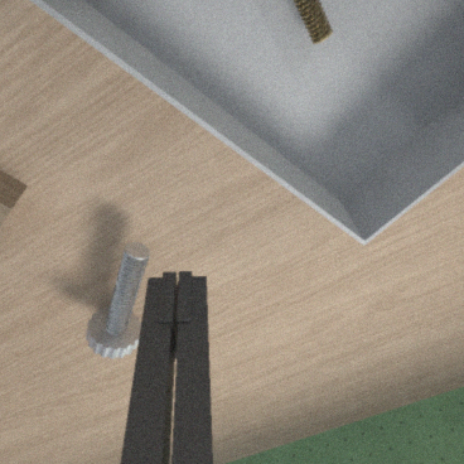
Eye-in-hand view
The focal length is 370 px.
Question: The bolt @ column 115, row 327 sideways from the fingers: how far? Roughly is fine. Answer in a sentence.
Answer: The TCP must translate sideways to align with the bolt @ column 115, row 327, by 2 in left.

Question: teleop check: sideways distance from claw to the tray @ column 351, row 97? Roughly is fine. Answer in a sentence.
Answer: The side offset from the fingertips to the tray works out to 3 in right.

Question: What's the forward offset of the tray from the fingertips along the tool axis? Roughly is fine. Answer in a sentence.
Answer: The forward offset of the tray from the gripper's fingertips along the gripper's pointing direction is 4 in.

Question: Would a 2 in advance of the TCP along its approach vector fall short of the bolt @ column 115, row 327? Write 1 for yes and 0 for no.
Answer: 1

